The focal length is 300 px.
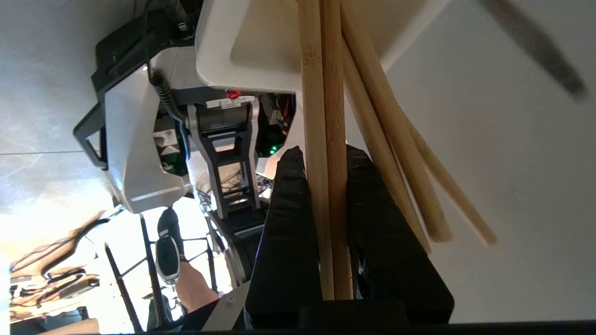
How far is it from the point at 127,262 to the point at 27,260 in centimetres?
41.6

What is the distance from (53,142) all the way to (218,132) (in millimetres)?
537

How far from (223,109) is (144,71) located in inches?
7.70

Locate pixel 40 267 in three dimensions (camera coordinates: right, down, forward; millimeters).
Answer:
(-1281, 486, 1503)

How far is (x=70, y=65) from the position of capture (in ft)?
2.304

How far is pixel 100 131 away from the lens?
60.1 cm

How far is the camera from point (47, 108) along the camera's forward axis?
772mm

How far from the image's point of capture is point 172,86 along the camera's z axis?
0.537 m

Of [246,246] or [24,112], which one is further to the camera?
[24,112]

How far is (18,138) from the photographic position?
81.5 cm

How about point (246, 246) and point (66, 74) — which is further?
point (66, 74)

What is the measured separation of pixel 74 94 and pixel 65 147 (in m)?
0.222

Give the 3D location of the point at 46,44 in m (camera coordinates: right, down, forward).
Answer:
(-0.535, -0.271, 0.643)

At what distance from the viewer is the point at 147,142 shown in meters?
0.642

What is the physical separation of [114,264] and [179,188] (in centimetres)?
100.3

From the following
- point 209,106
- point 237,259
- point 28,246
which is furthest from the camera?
point 28,246

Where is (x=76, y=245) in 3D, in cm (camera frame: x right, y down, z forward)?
(-105.8, 36.1, 144.3)

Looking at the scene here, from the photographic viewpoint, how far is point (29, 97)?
72.9 cm

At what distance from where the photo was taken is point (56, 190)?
105.7 centimetres

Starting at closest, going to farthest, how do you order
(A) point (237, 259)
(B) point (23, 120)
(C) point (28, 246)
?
(A) point (237, 259), (B) point (23, 120), (C) point (28, 246)

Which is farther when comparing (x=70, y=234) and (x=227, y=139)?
(x=70, y=234)

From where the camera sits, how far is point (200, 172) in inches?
32.60

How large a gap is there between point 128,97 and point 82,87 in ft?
1.149
